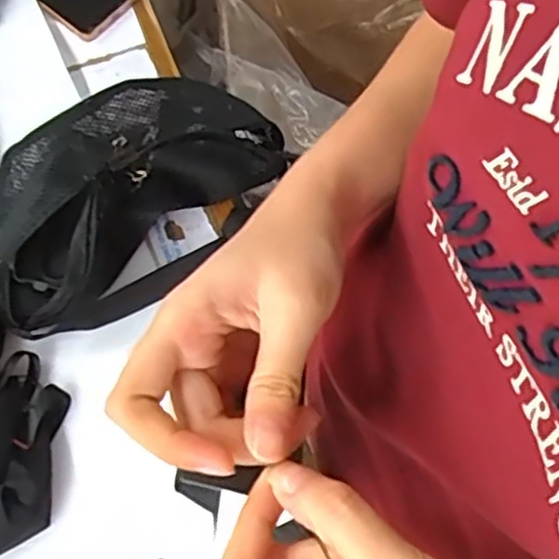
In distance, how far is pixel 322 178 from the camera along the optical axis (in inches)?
11.85

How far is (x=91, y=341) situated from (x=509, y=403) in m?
0.374

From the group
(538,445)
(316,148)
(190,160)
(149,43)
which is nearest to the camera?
(538,445)

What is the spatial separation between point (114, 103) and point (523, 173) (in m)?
0.432

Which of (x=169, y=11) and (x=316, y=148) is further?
(x=169, y=11)

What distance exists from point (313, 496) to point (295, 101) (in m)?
0.629

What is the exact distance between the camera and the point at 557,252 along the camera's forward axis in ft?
0.685

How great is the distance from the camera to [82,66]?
636 mm

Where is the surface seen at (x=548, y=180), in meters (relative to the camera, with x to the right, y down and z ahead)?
(0.078, -0.030, 0.209)

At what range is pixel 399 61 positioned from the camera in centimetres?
37.0

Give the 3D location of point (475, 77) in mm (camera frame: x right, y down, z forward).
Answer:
(64, -66, 229)

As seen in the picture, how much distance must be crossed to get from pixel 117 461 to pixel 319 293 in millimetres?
320

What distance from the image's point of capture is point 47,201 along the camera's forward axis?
49.9 centimetres

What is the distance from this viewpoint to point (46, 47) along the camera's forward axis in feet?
2.197

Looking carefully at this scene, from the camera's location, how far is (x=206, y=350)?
265 mm

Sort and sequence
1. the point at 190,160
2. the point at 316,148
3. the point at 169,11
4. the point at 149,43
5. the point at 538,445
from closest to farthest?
the point at 538,445, the point at 316,148, the point at 190,160, the point at 149,43, the point at 169,11

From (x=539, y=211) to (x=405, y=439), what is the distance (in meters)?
0.134

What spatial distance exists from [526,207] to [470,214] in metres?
0.024

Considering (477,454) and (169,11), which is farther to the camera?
(169,11)

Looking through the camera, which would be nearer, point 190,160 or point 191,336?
point 191,336

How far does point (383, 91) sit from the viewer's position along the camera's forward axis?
347 millimetres

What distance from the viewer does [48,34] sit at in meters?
0.670

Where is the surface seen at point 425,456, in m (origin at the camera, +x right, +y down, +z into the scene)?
(0.059, 0.072, 0.298)
